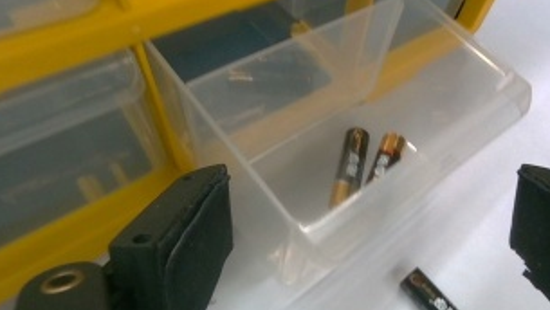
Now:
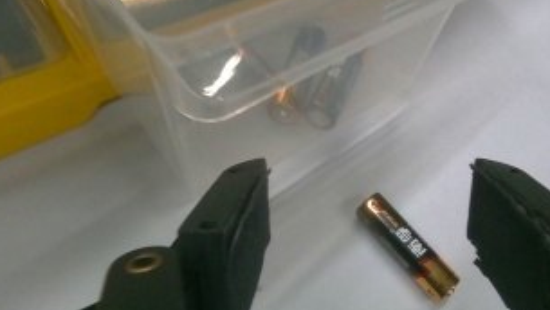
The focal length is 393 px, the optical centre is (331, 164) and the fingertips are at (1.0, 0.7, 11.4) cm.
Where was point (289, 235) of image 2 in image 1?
[345, 304]
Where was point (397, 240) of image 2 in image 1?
[435, 308]
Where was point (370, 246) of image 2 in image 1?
out of view
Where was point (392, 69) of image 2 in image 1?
[422, 158]
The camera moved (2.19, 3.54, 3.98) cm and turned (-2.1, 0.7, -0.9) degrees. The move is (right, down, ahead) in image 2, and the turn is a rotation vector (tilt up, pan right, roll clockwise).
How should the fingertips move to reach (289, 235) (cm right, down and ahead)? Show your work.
In image 1: (345, 304)
Lens distortion: small
With the camera's turn undone = (345, 304) rotated by (2.1, -0.7, 0.9) degrees = (338, 288)
Parallax in y = 288 - 235 = 53 px
Pixels from centre = 288 - 164 = 124 px
Depth = (focal length * move down - pixels from centre * move ahead) / parallax = (393 * 3.54 - 124 * 3.98) / 53 = (1391.22 - 493.52) / 53 = 897.7 / 53 = 16.9 cm
Right of the camera = (x - centre x) * depth / focal length = (289 - 331) * 16.9 / 393 = -1.8 cm
Down from the camera = (y - centre y) * depth / focal length = (235 - 164) * 16.9 / 393 = 3.1 cm
From the fingertips = (right, down, depth) - fingertips = (-1.8, 3.1, 16.9) - (1.0, 0.7, 11.4) = (-2.8, 2.4, 5.5) cm
Between the fingers? no
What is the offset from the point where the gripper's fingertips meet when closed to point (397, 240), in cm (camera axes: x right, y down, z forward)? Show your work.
In image 1: (435, 308)
Lens distortion: small
With the camera's turn undone = (435, 308) rotated by (2.1, -0.7, 0.9) degrees = (426, 293)
Parallax in y = 293 - 240 = 53 px
Pixels from centre = 293 - 164 = 129 px
Depth = (focal length * move down - pixels from centre * move ahead) / parallax = (393 * 3.54 - 129 * 3.98) / 53 = (1391.22 - 513.42) / 53 = 877.8 / 53 = 16.6 cm
Right of the camera = (x - centre x) * depth / focal length = (397 - 331) * 16.6 / 393 = 2.8 cm
Down from the camera = (y - centre y) * depth / focal length = (240 - 164) * 16.6 / 393 = 3.2 cm
From the fingertips = (right, down, depth) - fingertips = (2.8, 3.2, 16.6) - (1.0, 0.7, 11.4) = (1.8, 2.5, 5.2) cm
Between the fingers? no
